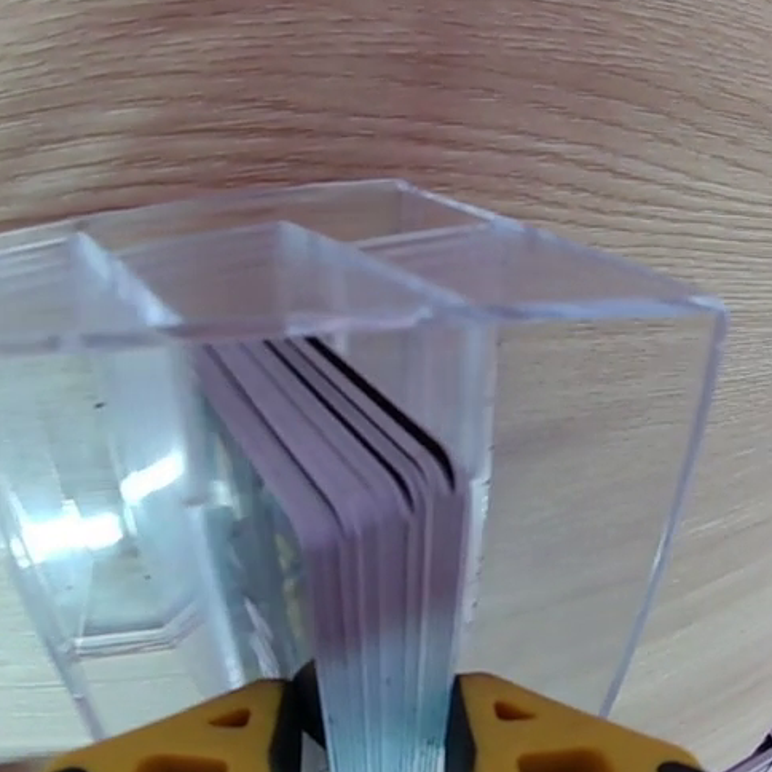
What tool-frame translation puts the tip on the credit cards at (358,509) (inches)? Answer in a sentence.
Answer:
Seen from the gripper's frame, the fingertips reach the credit cards at (358,509) by moving 0.1 inches to the left, 1.7 inches up and 0.2 inches back.
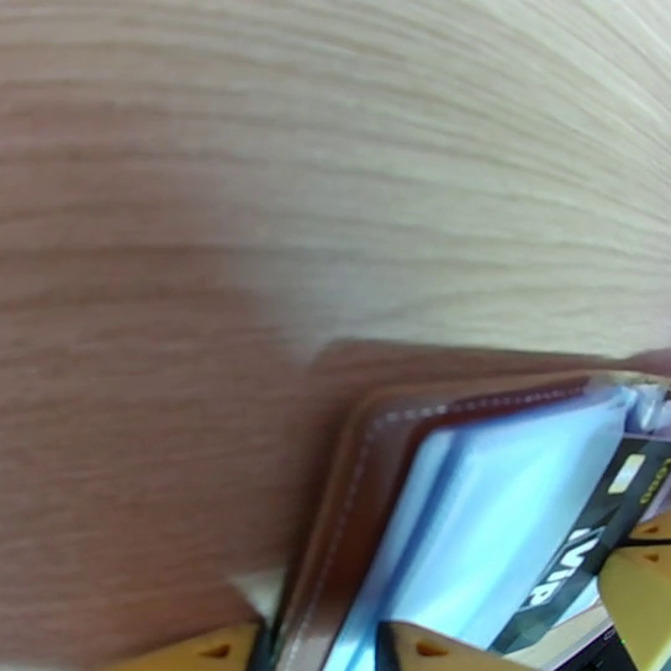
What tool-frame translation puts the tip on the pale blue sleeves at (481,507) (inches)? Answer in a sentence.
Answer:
Seen from the gripper's frame, the fingertips reach the pale blue sleeves at (481,507) by moving 1.0 inches to the right, 1.1 inches up and 0.2 inches forward.
